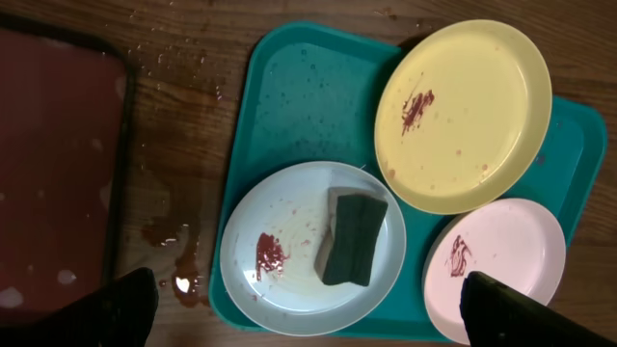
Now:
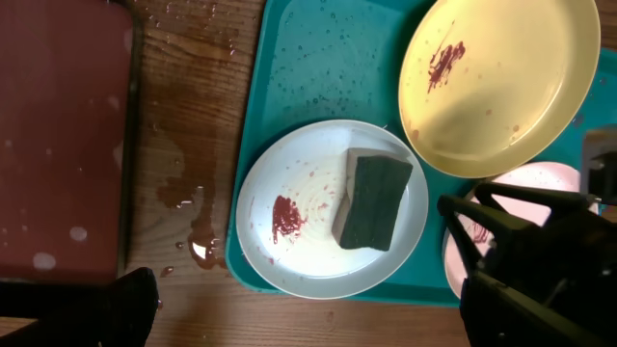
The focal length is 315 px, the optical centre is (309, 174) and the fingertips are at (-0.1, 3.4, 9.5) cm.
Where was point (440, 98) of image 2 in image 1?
[413, 140]
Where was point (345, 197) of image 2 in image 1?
[328, 233]
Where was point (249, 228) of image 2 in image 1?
[232, 266]
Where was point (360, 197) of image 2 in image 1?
[341, 233]
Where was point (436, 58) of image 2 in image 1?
[408, 104]
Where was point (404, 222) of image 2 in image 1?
[384, 257]
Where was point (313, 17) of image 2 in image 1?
[295, 68]
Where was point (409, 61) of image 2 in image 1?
[383, 107]
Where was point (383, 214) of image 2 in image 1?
[361, 250]
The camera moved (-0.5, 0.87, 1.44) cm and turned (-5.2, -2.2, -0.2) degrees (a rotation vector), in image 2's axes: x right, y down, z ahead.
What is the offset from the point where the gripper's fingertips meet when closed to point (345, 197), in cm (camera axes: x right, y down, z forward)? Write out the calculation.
In image 1: (328, 233)
Lens distortion: small
With the camera's turn undone = (328, 233) rotated by (5.2, 2.2, 0.2) degrees = (340, 204)
Shift in y = 204 - 197 = 7 px, too small to triangulate
Estimated depth ~ 30.2 cm
Right of the camera = (x - centre x) * depth / focal length = (345 - 309) * 30.2 / 315 = 3.5 cm
Down from the camera = (y - centre y) * depth / focal length = (197 - 174) * 30.2 / 315 = 2.2 cm
Offset = (right, down, depth) - fingertips = (3.5, 2.2, 30.2) - (-0.1, 3.4, 9.5) = (3.6, -1.2, 20.7) cm
Would the fingertips close on that exact spot? no
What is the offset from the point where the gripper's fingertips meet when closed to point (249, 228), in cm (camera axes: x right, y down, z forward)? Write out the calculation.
In image 1: (232, 266)
Lens distortion: small
With the camera's turn undone = (232, 266) rotated by (5.2, 2.2, 0.2) degrees = (246, 235)
Shift in y = 235 - 228 = 7 px, too small to triangulate
Estimated depth ~ 30.2 cm
Right of the camera = (x - centre x) * depth / focal length = (249 - 309) * 30.2 / 315 = -5.8 cm
Down from the camera = (y - centre y) * depth / focal length = (228 - 174) * 30.2 / 315 = 5.2 cm
Offset = (right, down, depth) - fingertips = (-5.8, 5.2, 30.2) - (-0.1, 3.4, 9.5) = (-5.7, 1.8, 20.7) cm
Would the fingertips close on that exact spot? no
